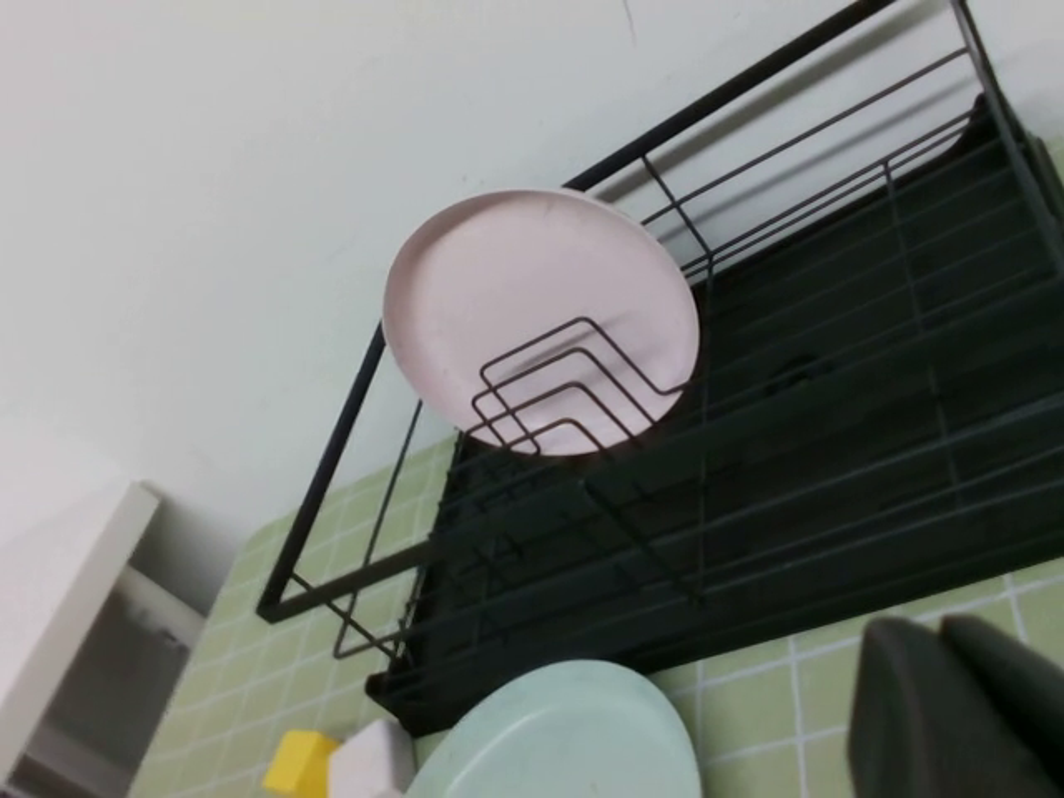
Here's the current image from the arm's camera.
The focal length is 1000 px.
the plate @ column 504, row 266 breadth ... 19 cm
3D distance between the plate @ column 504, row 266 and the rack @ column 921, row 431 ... 25 cm
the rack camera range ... 50 cm
